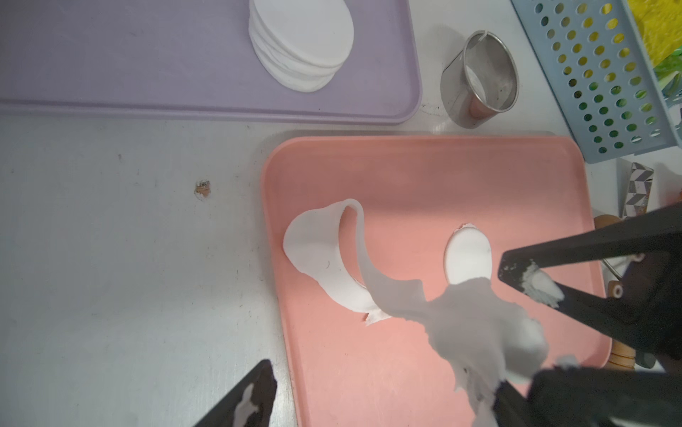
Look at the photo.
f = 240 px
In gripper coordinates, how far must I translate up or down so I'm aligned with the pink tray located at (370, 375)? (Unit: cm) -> Down by 10.7 cm.
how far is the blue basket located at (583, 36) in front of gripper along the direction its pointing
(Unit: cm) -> 26.9 cm.
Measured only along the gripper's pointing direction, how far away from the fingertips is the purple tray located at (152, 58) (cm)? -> 12.8 cm.
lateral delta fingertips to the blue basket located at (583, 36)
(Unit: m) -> Right by 0.259 m.
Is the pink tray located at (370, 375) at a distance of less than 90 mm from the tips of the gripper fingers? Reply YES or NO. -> NO.
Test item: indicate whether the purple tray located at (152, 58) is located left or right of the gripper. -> Left.
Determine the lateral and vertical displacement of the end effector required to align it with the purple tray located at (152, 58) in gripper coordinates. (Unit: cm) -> Left by 13.6 cm; up by 10.8 cm.
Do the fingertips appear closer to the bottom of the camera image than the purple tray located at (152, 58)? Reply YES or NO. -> YES.
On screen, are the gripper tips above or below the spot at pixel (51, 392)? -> Above.
